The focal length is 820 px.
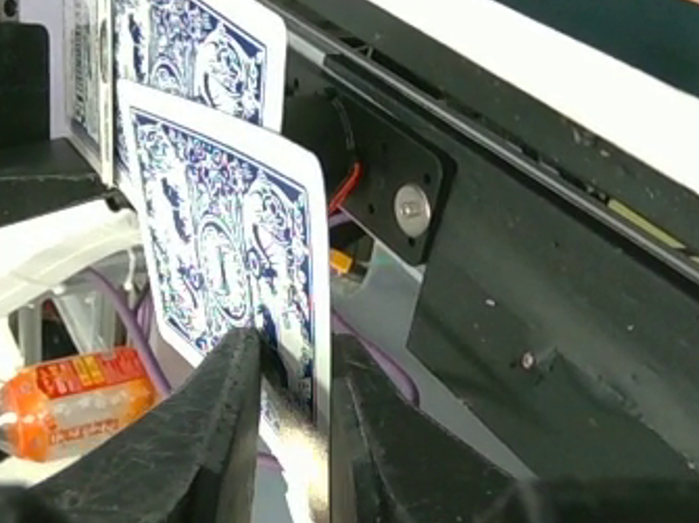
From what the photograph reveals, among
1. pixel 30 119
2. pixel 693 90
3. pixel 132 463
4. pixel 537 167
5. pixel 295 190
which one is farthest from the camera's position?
pixel 537 167

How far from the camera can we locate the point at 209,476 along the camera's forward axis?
80 mm

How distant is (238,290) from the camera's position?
14.7 centimetres

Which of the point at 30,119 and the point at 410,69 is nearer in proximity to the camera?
the point at 30,119

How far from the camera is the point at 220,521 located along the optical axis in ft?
0.257

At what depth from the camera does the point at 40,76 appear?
255 millimetres

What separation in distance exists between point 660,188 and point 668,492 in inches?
12.98

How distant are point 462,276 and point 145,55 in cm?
29.9

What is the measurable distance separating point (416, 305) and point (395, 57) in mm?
144

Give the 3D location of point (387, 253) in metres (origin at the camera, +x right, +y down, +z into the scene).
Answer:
(0.022, -0.005, 0.506)

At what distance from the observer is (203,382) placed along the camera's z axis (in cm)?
11.1

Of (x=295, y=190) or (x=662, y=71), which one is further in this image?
(x=662, y=71)

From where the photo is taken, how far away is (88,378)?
0.841m

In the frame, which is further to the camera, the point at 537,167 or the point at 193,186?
the point at 537,167

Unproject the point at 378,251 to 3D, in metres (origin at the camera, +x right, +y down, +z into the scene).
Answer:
(0.018, -0.007, 0.516)

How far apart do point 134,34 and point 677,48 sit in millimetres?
229

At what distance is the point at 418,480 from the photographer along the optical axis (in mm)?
81

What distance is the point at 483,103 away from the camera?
419mm

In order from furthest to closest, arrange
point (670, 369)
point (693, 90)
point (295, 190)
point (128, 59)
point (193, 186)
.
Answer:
1. point (670, 369)
2. point (693, 90)
3. point (128, 59)
4. point (193, 186)
5. point (295, 190)

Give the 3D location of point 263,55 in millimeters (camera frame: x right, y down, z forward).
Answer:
(-13, -32, 127)

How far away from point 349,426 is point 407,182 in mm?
370

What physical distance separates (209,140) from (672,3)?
242 mm

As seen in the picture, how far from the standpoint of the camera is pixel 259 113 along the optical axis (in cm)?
13.1
